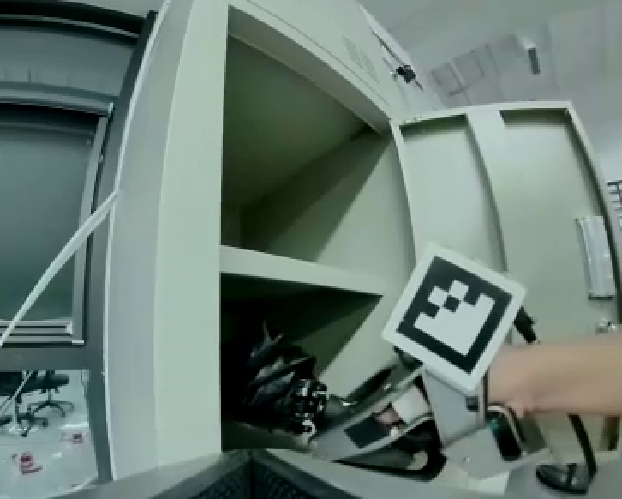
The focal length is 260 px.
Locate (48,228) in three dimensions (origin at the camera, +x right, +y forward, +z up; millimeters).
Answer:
(-759, 537, 113)

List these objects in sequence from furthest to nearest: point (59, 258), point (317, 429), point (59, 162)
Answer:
1. point (59, 162)
2. point (59, 258)
3. point (317, 429)

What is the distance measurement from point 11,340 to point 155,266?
0.700 meters

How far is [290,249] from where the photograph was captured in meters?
0.479

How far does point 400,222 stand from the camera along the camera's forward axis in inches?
13.49

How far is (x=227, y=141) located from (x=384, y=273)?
0.285 metres

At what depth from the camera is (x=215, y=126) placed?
0.132 metres

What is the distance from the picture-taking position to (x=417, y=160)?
343mm

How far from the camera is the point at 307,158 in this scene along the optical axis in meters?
0.453

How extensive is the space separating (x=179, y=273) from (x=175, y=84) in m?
0.106

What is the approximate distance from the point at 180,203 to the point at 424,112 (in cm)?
58.1

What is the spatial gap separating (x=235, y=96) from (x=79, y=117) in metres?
0.825

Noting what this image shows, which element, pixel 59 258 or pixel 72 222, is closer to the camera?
pixel 59 258

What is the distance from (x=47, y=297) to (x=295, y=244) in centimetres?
66.5

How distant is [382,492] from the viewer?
56 mm

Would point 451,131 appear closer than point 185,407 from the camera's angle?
No

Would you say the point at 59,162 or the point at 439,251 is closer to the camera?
the point at 439,251

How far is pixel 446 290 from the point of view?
0.142m

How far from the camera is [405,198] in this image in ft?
1.119

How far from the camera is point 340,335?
1.209 ft

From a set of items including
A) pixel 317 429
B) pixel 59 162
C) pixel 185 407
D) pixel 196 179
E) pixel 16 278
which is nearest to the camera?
pixel 185 407

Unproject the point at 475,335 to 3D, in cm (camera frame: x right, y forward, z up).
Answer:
(9.0, 12.9, -4.0)

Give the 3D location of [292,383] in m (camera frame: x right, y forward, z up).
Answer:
(-0.012, 0.198, -0.111)
